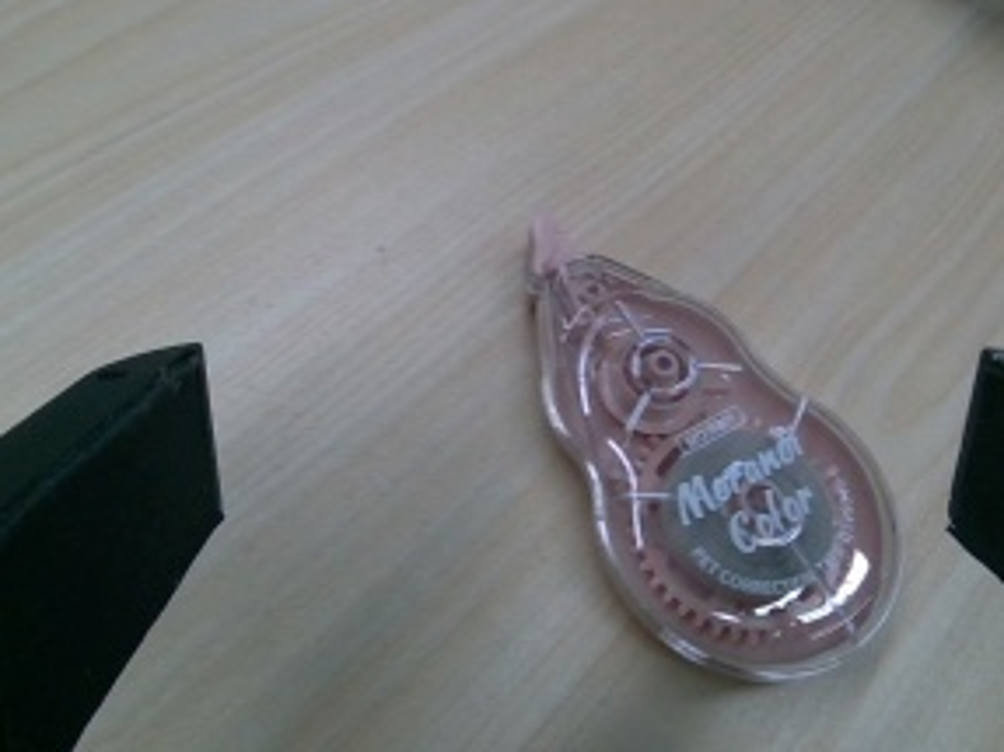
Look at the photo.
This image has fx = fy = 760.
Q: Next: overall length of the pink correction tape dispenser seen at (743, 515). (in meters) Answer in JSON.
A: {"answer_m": 0.075}
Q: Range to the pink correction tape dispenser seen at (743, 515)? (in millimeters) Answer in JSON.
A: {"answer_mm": 124}
